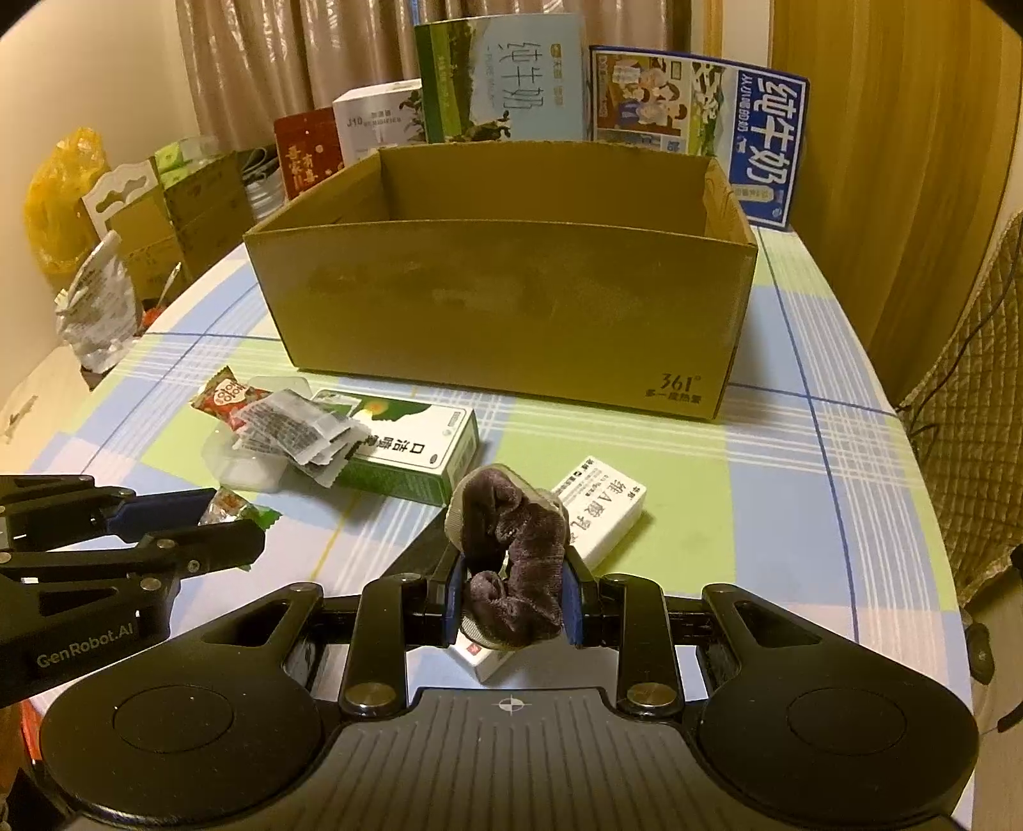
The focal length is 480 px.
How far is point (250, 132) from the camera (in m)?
1.393
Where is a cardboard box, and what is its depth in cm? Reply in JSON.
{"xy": [562, 270], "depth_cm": 25.0}
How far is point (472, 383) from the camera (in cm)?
33.5
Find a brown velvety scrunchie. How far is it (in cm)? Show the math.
Pixel: (495, 514)
Endpoints: (494, 465), (530, 643)
Size in pixels = √((530 − 494)² + (643 − 465)²) = 182 px
Real size ≈ 5.1 cm
Distance = focal length × real size ÷ size in pixels = 480 × 5.1 ÷ 182 = 13.5 cm
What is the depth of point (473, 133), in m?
0.517
